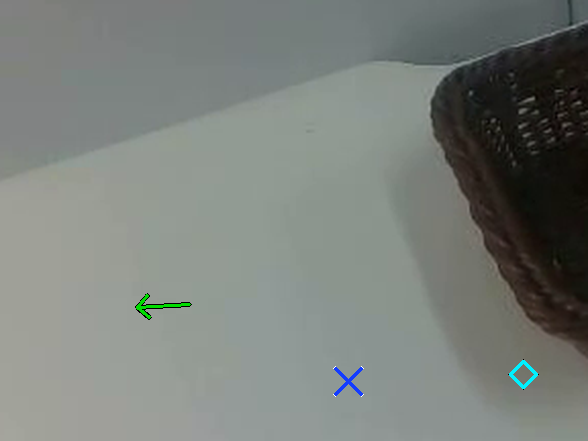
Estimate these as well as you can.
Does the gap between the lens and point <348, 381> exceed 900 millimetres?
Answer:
No.
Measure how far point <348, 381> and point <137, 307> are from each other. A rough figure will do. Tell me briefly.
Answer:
roughly 125 millimetres
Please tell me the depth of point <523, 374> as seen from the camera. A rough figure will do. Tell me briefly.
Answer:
About 561 millimetres.
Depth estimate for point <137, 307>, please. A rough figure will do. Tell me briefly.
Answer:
Around 642 millimetres.
